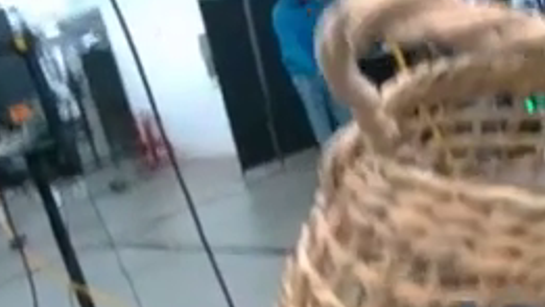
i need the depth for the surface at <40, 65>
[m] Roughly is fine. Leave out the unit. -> 2.9
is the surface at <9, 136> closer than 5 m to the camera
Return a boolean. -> true
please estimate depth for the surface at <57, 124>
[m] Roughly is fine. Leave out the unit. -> 3.0
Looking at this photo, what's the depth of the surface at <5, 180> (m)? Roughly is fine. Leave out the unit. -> 3.0
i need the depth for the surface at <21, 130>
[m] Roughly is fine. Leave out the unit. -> 2.9
